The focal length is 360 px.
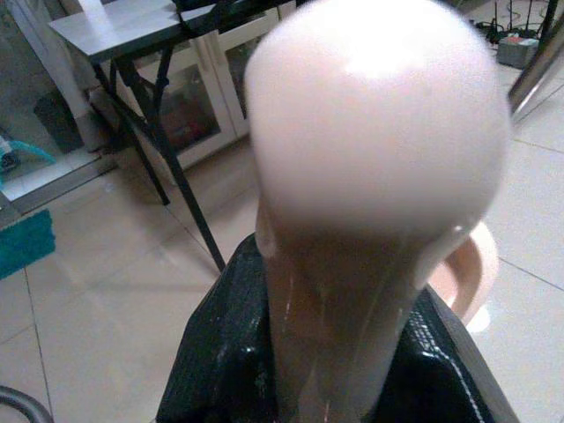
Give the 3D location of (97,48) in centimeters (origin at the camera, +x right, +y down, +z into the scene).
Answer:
(-31.0, -26.9, 59.4)

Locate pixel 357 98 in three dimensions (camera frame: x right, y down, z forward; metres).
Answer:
(0.010, -0.015, 0.048)

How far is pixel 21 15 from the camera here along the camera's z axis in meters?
1.22

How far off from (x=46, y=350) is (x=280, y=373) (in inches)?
44.85

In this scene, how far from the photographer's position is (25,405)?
0.84 meters

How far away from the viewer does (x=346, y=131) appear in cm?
4.9

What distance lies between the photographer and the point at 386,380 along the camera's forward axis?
0.06 meters

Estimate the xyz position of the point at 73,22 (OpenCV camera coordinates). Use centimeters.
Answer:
(-50.5, -45.2, 85.8)

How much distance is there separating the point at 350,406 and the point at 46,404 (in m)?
1.06

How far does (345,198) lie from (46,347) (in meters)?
1.17

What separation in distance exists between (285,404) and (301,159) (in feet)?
0.14

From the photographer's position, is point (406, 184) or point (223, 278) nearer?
point (406, 184)

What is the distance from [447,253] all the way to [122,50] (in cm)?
65.5

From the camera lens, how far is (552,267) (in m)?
0.83

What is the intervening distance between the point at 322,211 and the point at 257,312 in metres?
0.02

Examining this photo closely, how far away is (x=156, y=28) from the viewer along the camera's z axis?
60.6 centimetres

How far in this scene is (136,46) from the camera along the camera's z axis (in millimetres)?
589

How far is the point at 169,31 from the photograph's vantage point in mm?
601

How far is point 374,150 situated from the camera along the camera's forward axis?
0.05 metres

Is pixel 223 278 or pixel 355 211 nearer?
pixel 355 211
